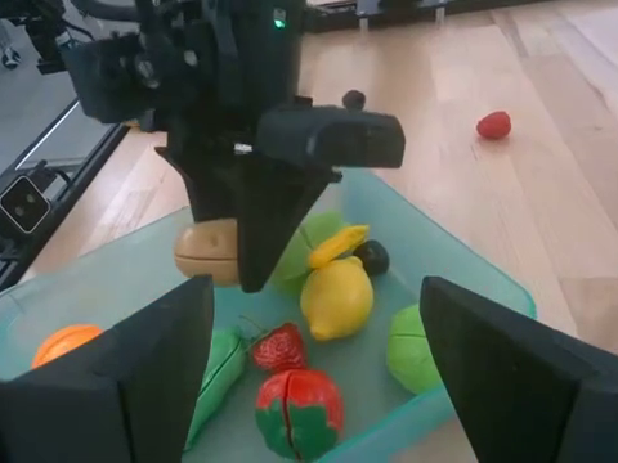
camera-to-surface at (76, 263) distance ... 10 inches
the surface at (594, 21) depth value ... 20 inches
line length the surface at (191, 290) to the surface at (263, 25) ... 6 inches
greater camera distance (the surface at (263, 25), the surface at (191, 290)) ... the surface at (263, 25)
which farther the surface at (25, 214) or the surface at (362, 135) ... the surface at (25, 214)
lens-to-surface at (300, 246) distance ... 11 inches
